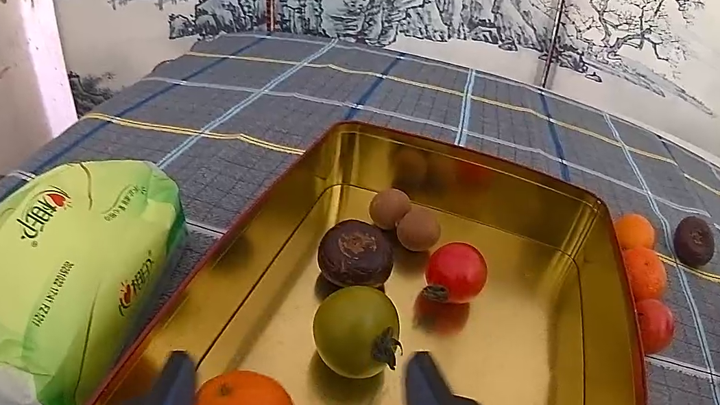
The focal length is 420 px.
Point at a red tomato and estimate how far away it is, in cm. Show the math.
Pixel: (454, 269)
Edges: (455, 302), (457, 242)
Apparent span = √((457 − 455)² + (302 − 242)²) = 60 px
Actual span ≈ 2.9 cm
Depth = focal length × actual span ÷ apparent span = 420 × 2.9 ÷ 60 = 20.3 cm
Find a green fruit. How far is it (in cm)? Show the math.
Pixel: (356, 325)
Edges: (353, 286), (359, 378)
Apparent span = √((359 − 353)² + (378 − 286)²) = 92 px
Actual span ≈ 3.6 cm
Depth = focal length × actual span ÷ apparent span = 420 × 3.6 ÷ 92 = 16.4 cm
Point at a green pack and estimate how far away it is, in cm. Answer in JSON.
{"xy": [58, 275], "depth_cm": 14.1}
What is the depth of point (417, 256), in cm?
23.2
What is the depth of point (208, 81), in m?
0.441
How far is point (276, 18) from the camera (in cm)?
64.7
